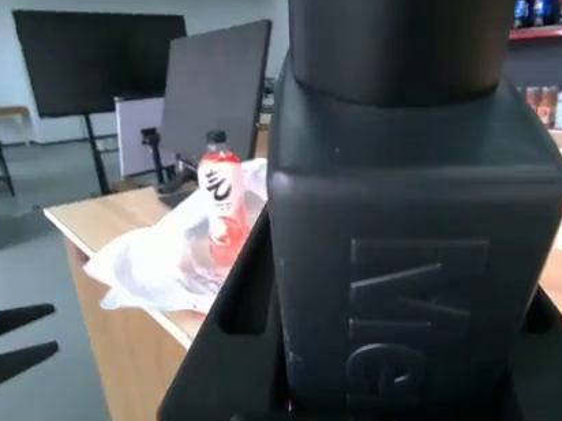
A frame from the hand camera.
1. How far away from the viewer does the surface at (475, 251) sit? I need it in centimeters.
Estimated at 5.0 centimeters.
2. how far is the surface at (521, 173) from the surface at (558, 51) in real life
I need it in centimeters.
Straight line: 233.3 centimeters.
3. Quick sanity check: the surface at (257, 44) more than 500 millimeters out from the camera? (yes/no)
Yes.
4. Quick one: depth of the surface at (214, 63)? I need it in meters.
It's about 1.045 meters away.
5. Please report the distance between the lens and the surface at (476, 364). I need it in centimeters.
Approximately 6.3 centimeters.
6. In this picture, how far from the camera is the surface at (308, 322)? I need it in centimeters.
Roughly 6.1 centimeters from the viewpoint.
